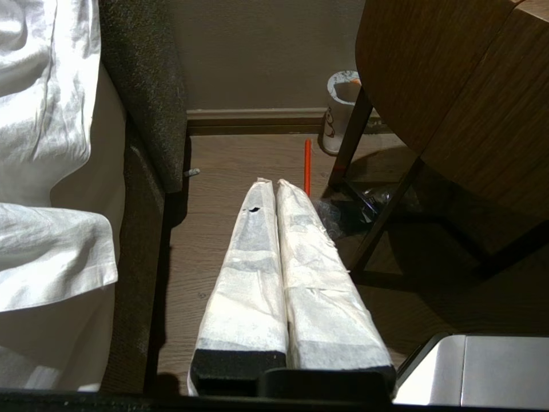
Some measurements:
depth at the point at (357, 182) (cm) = 90.6
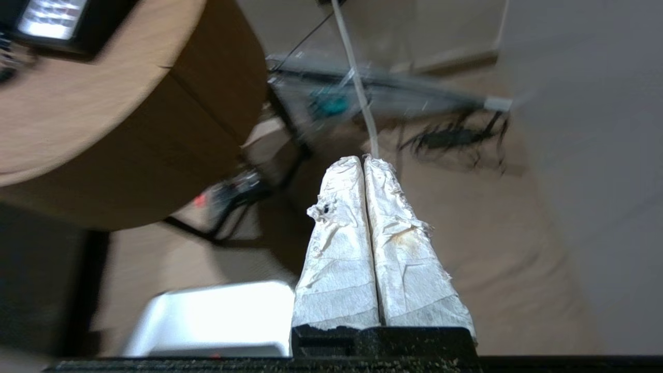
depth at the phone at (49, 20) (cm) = 35.3
